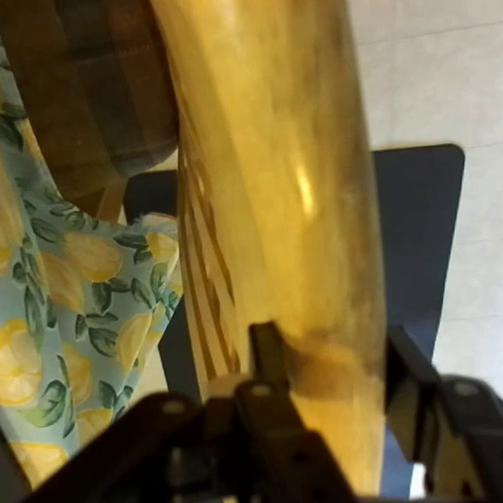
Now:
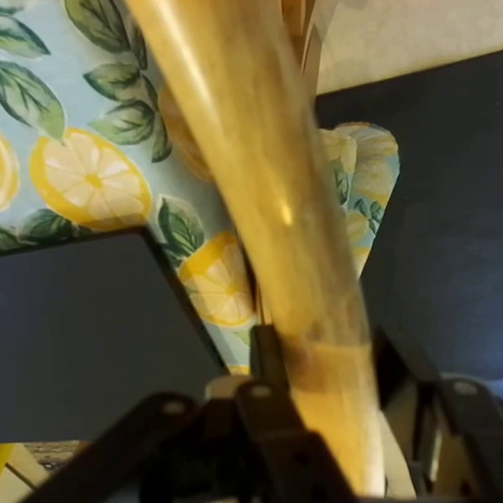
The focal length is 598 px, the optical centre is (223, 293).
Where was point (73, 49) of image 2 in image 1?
out of view
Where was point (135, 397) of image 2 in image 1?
out of view
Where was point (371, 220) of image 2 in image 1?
[162, 303]
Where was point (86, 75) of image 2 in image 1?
out of view
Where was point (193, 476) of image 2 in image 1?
on the gripper
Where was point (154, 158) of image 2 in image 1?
out of view
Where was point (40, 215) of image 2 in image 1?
out of view
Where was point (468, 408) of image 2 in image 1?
on the gripper
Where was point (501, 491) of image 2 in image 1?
on the gripper
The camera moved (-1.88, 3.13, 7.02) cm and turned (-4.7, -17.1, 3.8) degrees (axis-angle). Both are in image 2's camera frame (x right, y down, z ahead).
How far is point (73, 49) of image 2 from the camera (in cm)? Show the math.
Same point in image 1: out of view, so can't triangulate
Depth ≈ 31.4 cm
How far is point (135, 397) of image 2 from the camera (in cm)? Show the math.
Same point in image 1: out of view, so can't triangulate
Depth ≈ 51.2 cm
